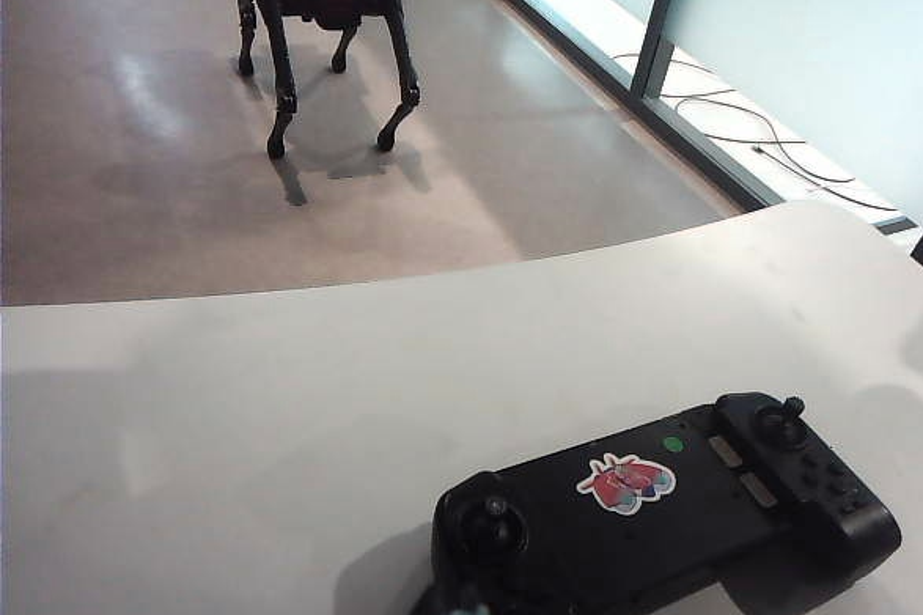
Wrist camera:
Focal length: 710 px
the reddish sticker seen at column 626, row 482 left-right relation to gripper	right
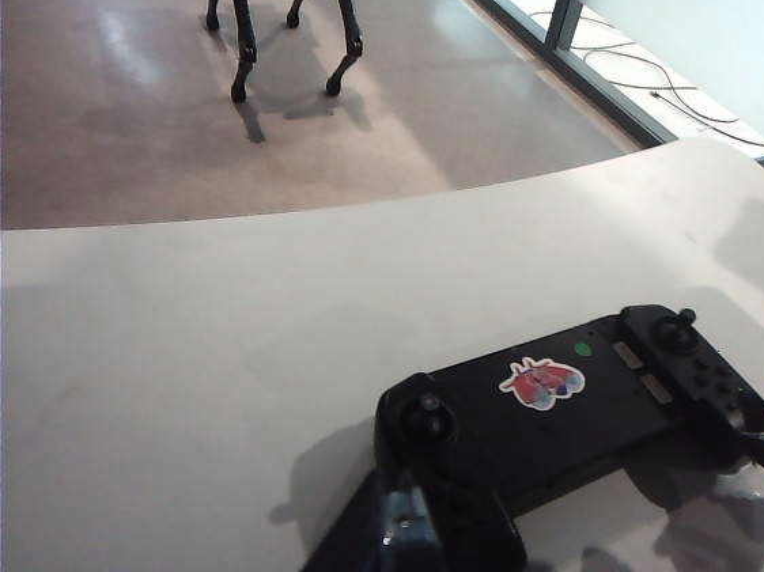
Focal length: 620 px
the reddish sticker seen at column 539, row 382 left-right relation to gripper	right
